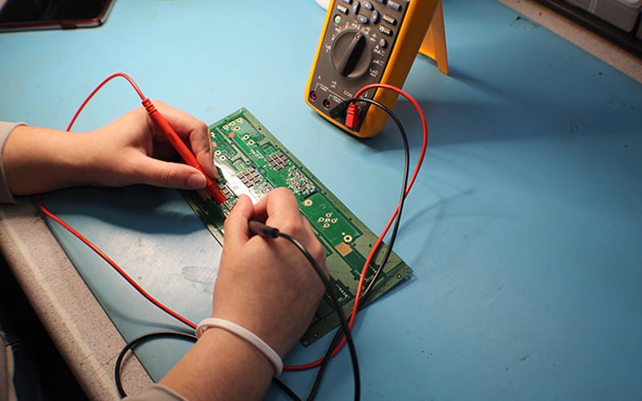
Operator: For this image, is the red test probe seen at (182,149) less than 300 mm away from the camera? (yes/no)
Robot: No.
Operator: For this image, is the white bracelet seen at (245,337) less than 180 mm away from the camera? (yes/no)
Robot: No.
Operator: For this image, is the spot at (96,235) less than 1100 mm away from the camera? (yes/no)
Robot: Yes.
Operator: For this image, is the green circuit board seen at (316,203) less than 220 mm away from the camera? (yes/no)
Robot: No.
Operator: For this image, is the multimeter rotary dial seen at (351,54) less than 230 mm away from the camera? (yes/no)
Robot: No.
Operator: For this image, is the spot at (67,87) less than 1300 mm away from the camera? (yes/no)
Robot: Yes.
